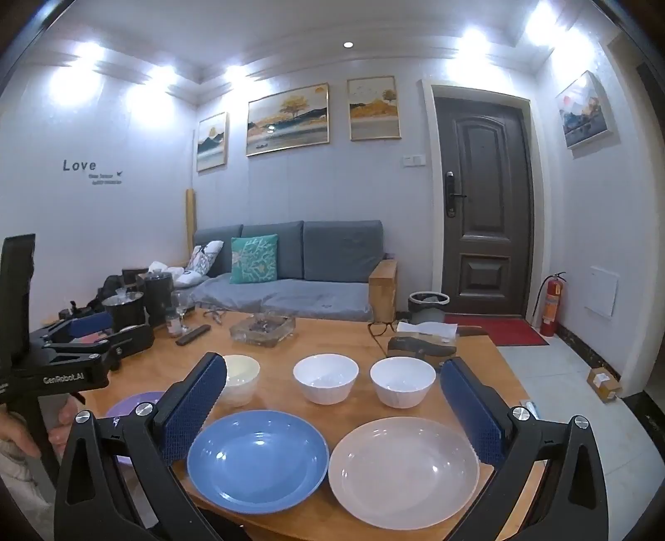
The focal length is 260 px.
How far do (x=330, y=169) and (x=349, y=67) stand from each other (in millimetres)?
1012

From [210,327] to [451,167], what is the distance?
2.082 m

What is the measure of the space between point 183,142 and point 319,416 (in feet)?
9.281

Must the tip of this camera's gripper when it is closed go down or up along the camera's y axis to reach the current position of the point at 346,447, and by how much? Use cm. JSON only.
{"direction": "down", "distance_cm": 19.4}

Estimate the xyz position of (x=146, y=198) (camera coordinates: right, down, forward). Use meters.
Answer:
(-1.657, -0.753, 1.761)

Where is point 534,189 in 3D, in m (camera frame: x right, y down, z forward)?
(1.758, -0.804, 1.590)

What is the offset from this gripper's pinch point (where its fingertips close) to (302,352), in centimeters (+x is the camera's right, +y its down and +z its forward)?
(-7.8, 14.5, 52.0)

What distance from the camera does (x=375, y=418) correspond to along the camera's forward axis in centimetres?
39.3

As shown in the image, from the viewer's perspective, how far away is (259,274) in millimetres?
1946

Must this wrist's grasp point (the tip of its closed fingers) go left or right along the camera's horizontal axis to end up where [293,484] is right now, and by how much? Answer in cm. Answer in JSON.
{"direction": "left", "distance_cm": 5.0}

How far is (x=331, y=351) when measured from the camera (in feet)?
2.133

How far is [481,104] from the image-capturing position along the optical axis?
157.8cm

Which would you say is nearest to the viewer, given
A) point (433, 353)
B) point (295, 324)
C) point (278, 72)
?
point (433, 353)

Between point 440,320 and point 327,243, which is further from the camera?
point 327,243

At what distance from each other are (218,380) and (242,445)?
31.4cm

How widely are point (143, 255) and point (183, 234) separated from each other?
1.840ft

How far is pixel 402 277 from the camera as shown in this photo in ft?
6.372

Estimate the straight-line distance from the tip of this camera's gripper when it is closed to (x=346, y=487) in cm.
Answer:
24.4

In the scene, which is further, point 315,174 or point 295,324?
point 315,174

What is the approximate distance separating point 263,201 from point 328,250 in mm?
782

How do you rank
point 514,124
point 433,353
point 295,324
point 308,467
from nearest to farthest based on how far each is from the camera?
point 308,467 → point 433,353 → point 295,324 → point 514,124

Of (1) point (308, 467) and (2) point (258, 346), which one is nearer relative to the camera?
(1) point (308, 467)

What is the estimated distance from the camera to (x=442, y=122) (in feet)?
5.697

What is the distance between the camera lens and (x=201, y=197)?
229.7cm

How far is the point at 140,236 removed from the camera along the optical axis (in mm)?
1749

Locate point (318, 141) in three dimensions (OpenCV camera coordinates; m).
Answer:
(-0.110, -1.155, 1.873)

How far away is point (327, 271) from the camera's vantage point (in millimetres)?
1932
